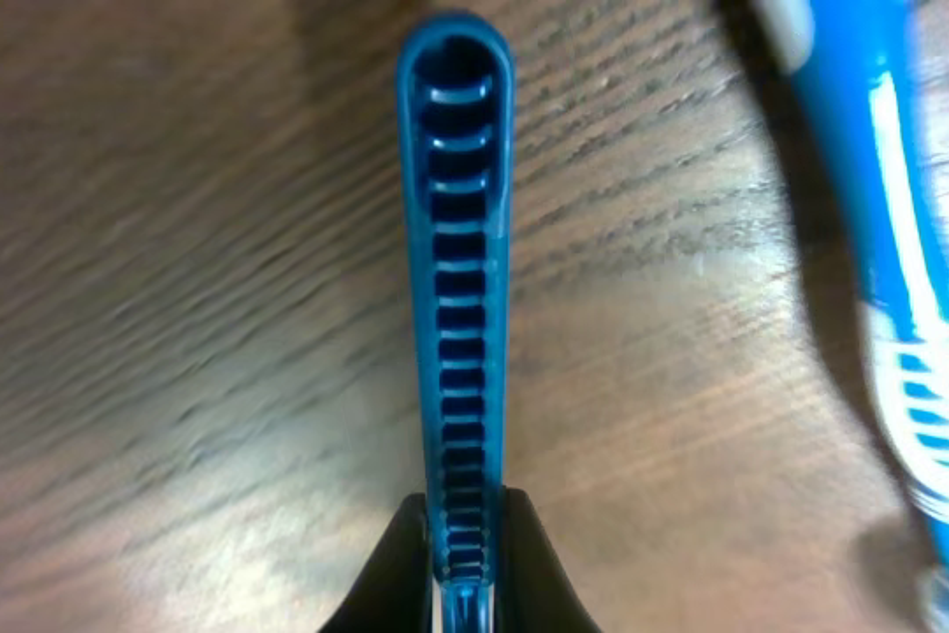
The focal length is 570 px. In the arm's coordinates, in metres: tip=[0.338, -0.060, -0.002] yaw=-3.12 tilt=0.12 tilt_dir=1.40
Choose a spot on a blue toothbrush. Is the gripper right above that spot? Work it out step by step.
Blue toothbrush: pixel (456, 85)
Where the gripper would land: (447, 523)
Offset right in the picture ≈ 0.000 m
Offset up in the picture ≈ 0.068 m
Picture right, in the arm's axes = (cos(yaw), sin(yaw)) = (cos(-3.12), sin(-3.12)) = (-1.000, -0.022)
Picture up, in the arm's axes = (-sin(yaw), cos(yaw)) = (0.022, -1.000)
Move = offset right · picture right + offset up · picture up = 0.000 · (-1.000, -0.022) + 0.068 · (0.022, -1.000) = (0.001, -0.068) m
New position = tip + move = (0.338, -0.060) + (0.001, -0.068) = (0.339, -0.128) m
Distance to move = √(0.001² + (-0.068)²) = 0.068 m
Lined up (within 0.02 m)? 0.068 ≥ 0.02, so no
